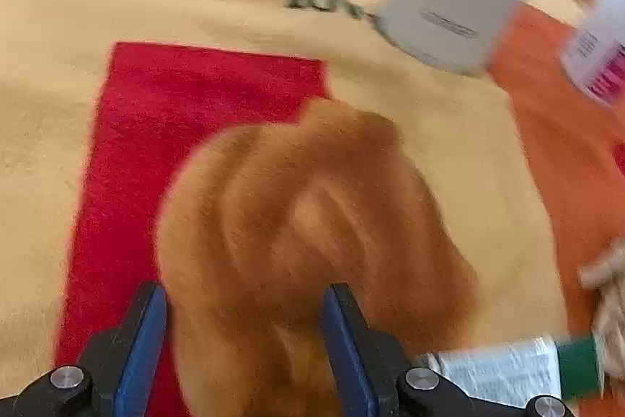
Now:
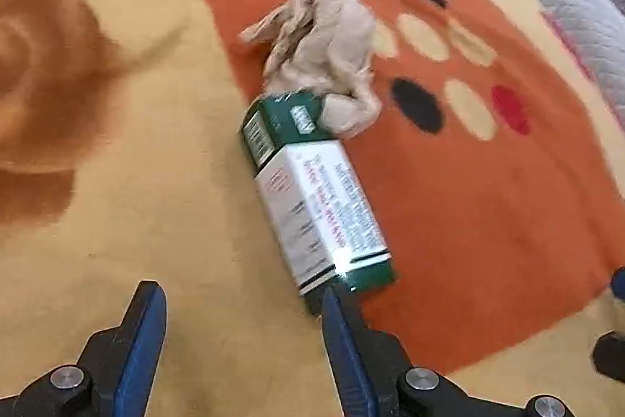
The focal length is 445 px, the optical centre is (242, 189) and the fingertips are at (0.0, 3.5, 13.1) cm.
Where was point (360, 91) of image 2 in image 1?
out of view
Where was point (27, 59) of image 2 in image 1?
[360, 266]
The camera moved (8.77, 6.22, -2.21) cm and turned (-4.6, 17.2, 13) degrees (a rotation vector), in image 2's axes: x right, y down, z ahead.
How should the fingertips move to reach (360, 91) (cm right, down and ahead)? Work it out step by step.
In image 1: out of view, so can't triangulate
Depth ≈ 15.8 cm
Right of the camera ≈ 4.4 cm
Down from the camera ≈ -3.6 cm
From the fingertips = (right, down, depth) - fingertips = (4.4, -3.6, 15.8) - (0.0, 3.5, 13.1) = (4.4, -7.1, 2.7) cm
Between the fingers? no
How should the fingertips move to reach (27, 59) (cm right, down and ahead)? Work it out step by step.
In image 1: (360, 266)
Lens distortion: too large to triangulate
Depth ≈ 16.3 cm
Right of the camera ≈ -8.9 cm
Down from the camera ≈ -5.4 cm
From the fingertips = (right, down, depth) - fingertips = (-8.9, -5.4, 16.3) - (0.0, 3.5, 13.1) = (-8.9, -8.9, 3.2) cm
Between the fingers? no
